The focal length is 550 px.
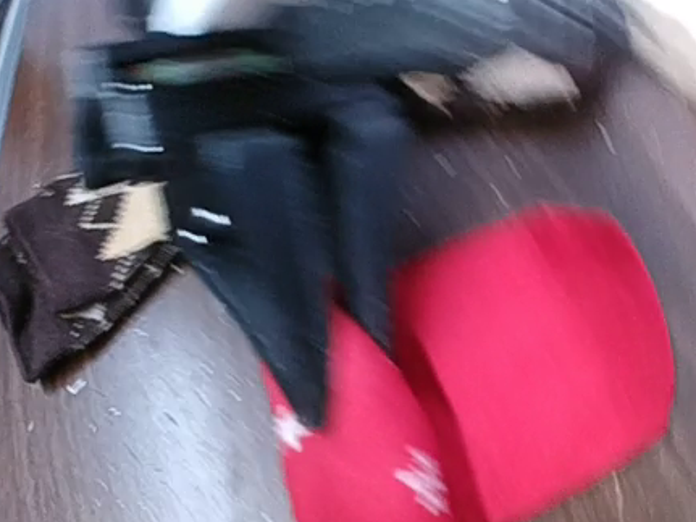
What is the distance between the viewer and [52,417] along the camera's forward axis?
0.597ft

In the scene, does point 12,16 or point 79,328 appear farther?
point 12,16

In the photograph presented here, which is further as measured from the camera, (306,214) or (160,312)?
(160,312)

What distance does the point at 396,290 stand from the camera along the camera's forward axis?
176mm

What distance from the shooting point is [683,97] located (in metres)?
0.21

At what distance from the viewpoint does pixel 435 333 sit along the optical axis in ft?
0.53

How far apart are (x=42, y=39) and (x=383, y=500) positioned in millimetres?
379

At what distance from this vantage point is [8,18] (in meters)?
0.37

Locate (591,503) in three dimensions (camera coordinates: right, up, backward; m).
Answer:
(0.073, -0.071, -0.140)

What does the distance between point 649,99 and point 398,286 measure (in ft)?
0.49

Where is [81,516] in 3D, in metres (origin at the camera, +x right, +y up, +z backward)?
(-0.093, -0.088, -0.161)

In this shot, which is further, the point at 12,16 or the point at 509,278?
the point at 12,16

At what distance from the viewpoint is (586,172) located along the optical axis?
0.20 metres

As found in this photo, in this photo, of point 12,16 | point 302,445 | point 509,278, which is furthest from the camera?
point 12,16

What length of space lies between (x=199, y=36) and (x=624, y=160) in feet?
0.55

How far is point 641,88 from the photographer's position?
0.713 ft

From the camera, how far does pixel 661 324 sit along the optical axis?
6.08 inches

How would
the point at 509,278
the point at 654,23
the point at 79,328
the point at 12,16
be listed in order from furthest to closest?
the point at 12,16 > the point at 654,23 > the point at 79,328 > the point at 509,278

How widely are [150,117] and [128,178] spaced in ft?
0.06

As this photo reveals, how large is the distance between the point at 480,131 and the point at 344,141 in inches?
4.14

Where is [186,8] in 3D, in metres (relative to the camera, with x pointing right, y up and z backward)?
(-0.037, 0.058, -0.114)

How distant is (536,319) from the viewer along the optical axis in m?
0.16

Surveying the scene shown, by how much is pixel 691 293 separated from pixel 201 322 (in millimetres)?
176
